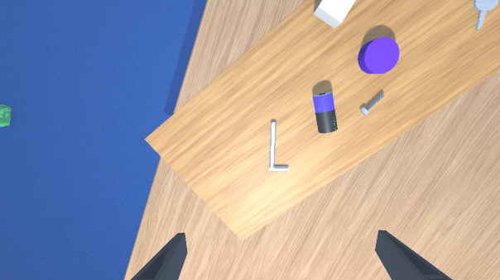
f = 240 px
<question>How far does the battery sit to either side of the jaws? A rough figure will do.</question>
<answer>7 centimetres to the right, roughly.</answer>
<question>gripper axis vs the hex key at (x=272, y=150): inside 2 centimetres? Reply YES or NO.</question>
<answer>NO</answer>
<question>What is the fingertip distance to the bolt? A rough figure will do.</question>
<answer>It measures 27 centimetres.</answer>
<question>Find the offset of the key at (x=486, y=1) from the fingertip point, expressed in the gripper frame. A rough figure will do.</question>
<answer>Looks like 26 centimetres to the right, 16 centimetres up and 23 centimetres forward.</answer>
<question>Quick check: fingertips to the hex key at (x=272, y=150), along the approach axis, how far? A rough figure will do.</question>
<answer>Estimated 23 centimetres.</answer>
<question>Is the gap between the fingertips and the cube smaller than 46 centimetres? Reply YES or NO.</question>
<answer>YES</answer>
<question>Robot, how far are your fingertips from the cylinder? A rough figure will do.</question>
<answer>Estimated at 27 centimetres.</answer>
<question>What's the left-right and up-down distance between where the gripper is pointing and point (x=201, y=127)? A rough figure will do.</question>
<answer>Move the gripper 9 centimetres to the left and 0 centimetres up.</answer>
